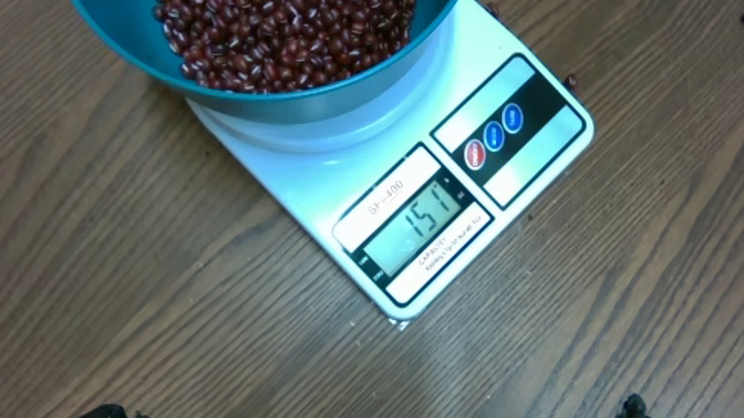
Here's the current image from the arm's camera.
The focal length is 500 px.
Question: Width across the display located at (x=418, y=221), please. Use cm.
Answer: around 2.0 cm

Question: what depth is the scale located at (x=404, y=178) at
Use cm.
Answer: around 25.5 cm

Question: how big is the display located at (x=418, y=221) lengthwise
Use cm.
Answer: around 5.1 cm

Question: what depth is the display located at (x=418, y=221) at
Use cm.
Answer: around 25.4 cm

